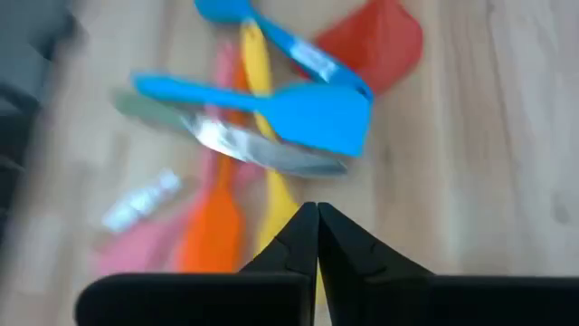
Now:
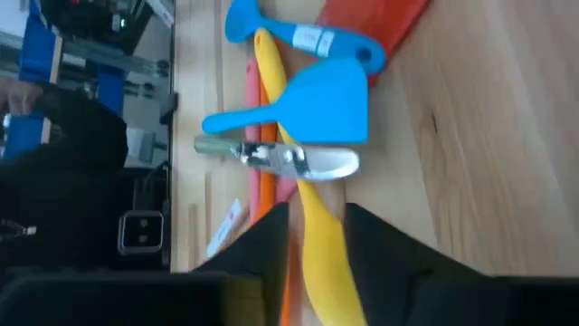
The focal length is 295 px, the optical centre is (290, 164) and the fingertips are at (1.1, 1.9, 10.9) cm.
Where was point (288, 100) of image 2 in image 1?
[284, 100]
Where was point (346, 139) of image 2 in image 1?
[339, 150]
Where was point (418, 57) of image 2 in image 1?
[391, 107]
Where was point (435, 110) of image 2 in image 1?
[392, 148]
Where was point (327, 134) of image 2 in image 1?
[322, 141]
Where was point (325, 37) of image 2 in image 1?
[329, 66]
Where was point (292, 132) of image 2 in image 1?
[279, 129]
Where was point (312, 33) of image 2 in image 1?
[315, 55]
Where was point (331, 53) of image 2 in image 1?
[332, 80]
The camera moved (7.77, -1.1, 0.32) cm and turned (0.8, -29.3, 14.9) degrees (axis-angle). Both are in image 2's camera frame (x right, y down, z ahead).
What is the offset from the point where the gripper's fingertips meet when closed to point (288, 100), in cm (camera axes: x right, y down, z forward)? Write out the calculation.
Same point in image 1: (284, 100)
Lens distortion: small
Without the rotation = (284, 100) rotated by (-0.8, 29.3, -14.9) degrees = (426, 80)
Parallax in x = 426 - 288 = 138 px
Pixels from centre = 426 - 290 = 136 px
Depth = (focal length × move right - pixels from centre × move ahead) / parallax = (295 × 7.77 - 136 × 0.32) / 138 = (2292.15 - 43.52) / 138 = 2248.63 / 138 = 16.3 cm
Right of the camera = (x - centre x) × depth / focal length = (288 - 290) × 16.3 / 295 = -0.1 cm
Down from the camera = (y - centre y) × depth / focal length = (100 - 164) × 16.3 / 295 = -3.5 cm
Offset = (right, down, depth) - fingertips = (-0.1, -3.5, 16.3) - (1.1, 1.9, 10.9) = (-1.2, -5.4, 5.4) cm
Would closing now pinch that exact spot? no
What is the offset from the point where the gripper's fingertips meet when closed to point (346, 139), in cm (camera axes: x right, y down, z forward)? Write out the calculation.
Same point in image 1: (339, 150)
Lens distortion: small
Without the rotation = (339, 150) rotated by (-0.8, 29.3, -14.9) degrees = (517, 113)
Parallax in x = 517 - 346 = 171 px
Pixels from centre = 517 - 290 = 227 px
Depth = (focal length × move right - pixels from centre × move ahead) / parallax = (295 × 7.77 - 227 × 0.32) / 171 = (2292.15 - 72.64) / 171 = 2219.51 / 171 = 13.0 cm
Right of the camera = (x - centre x) × depth / focal length = (346 - 290) × 13.0 / 295 = 2.5 cm
Down from the camera = (y - centre y) × depth / focal length = (139 - 164) × 13.0 / 295 = -1.1 cm
Offset = (right, down, depth) - fingertips = (2.5, -1.1, 13.0) - (1.1, 1.9, 10.9) = (1.4, -3.0, 2.1) cm
Would closing now pinch that exact spot? no
